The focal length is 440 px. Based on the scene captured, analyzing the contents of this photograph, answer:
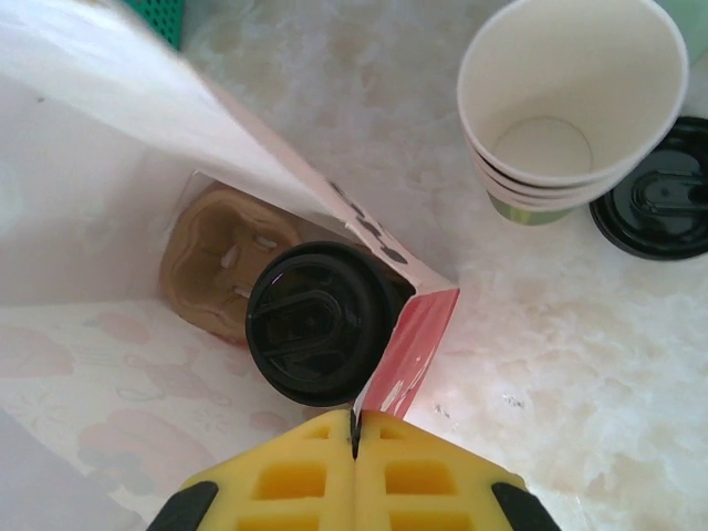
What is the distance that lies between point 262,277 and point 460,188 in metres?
0.186

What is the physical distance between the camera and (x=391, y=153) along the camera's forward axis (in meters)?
0.366

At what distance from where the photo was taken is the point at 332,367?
0.221 m

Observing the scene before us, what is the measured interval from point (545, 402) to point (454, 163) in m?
0.193

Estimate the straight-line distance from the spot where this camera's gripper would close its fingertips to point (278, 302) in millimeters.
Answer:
140

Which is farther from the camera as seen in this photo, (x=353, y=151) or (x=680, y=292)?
(x=353, y=151)

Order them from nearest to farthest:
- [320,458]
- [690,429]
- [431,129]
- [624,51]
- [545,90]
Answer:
[320,458] → [624,51] → [545,90] → [690,429] → [431,129]

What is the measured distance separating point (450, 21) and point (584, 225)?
20.2cm

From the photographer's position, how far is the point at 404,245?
13.89 inches

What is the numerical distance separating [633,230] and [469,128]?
17.2cm

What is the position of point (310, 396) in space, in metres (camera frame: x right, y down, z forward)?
(-0.023, 0.065, 0.225)

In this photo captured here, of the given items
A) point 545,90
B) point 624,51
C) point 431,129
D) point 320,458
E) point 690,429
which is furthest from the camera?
point 431,129

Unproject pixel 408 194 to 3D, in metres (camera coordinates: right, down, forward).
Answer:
(0.045, -0.062, 0.357)

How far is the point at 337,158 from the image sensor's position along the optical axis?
1.247 ft

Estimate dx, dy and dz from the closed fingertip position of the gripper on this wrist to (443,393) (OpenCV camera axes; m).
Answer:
(0.067, 0.059, 0.239)

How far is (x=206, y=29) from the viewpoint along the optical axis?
440mm

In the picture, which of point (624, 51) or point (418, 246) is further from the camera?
point (418, 246)

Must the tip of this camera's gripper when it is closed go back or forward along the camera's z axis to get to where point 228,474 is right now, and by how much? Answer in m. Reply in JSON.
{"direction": "back", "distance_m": 0.027}

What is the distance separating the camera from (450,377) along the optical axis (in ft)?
1.088

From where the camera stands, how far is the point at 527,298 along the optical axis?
1.055ft

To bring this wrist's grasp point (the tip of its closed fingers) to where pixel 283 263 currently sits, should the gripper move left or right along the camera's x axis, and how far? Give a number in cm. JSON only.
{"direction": "left", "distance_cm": 3.8}

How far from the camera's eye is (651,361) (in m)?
0.293

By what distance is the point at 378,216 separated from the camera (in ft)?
1.193

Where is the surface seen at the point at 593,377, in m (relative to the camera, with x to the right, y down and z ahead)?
(0.168, 0.075, 0.303)

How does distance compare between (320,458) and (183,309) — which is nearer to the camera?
(320,458)

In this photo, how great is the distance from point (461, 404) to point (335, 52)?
32.0 cm

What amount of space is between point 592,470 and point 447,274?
0.168 metres
